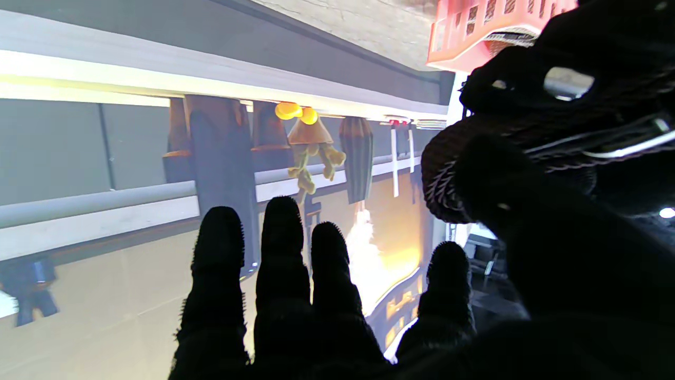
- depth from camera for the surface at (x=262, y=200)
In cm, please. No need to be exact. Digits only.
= 44
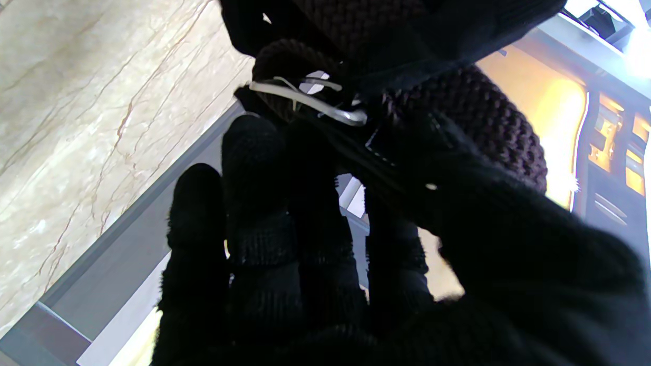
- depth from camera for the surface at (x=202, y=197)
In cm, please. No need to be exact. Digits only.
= 9
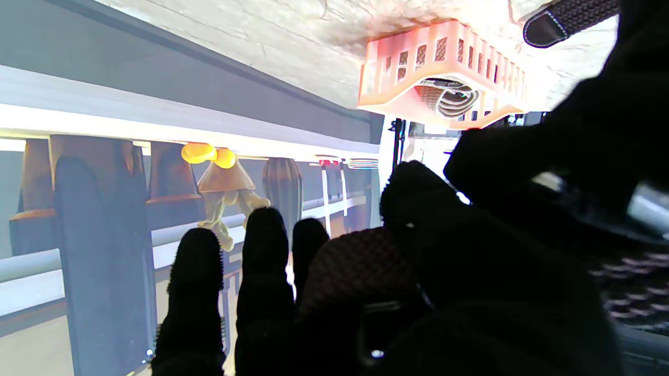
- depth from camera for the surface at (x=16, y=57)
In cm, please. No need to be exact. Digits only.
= 25
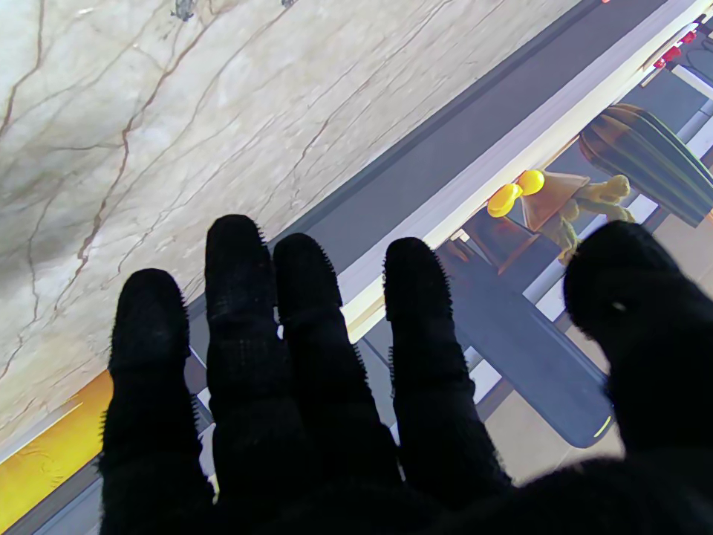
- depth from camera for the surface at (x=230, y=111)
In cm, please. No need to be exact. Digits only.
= 22
